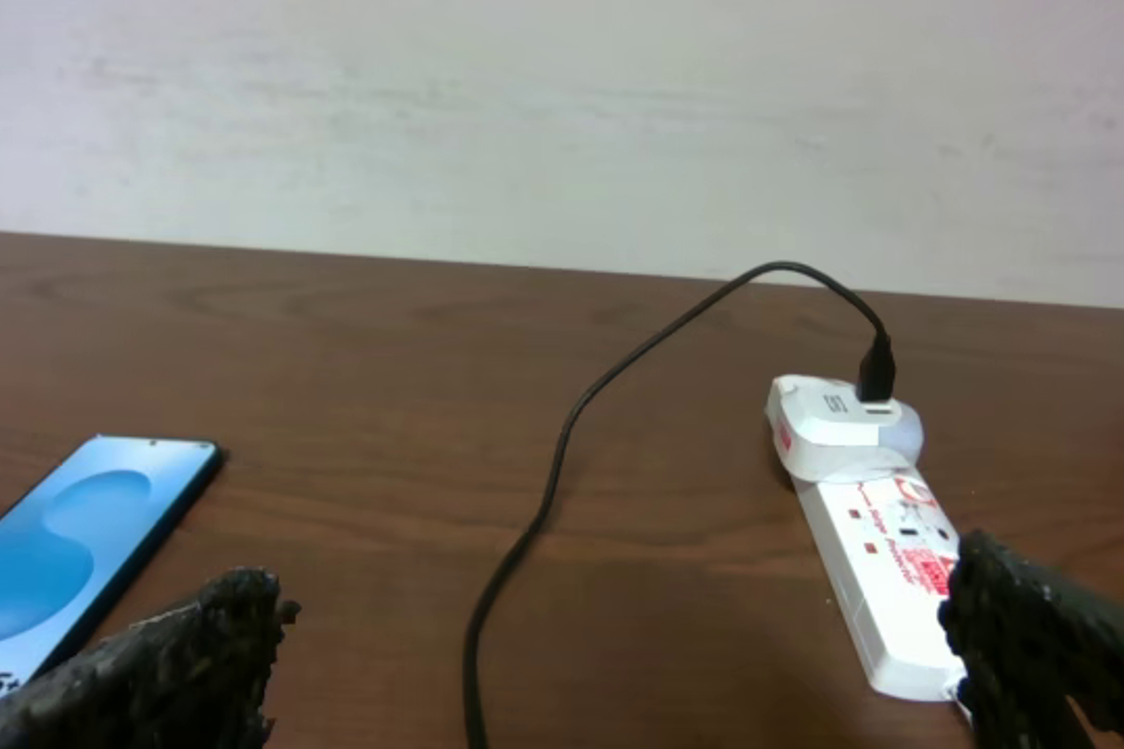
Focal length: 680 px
Input: Guess how far the power strip near column 848, row 440 is from the lens. Answer in inches. Roughly is fine.
Output: Its depth is about 14 inches.
Input: Is the width of the power strip near column 848, row 440 above 1 inch? True or false?
Output: true
Input: What's the camera's distance to the phone near column 23, row 593, in inches? Roughly is fine.
Output: 11 inches or so.
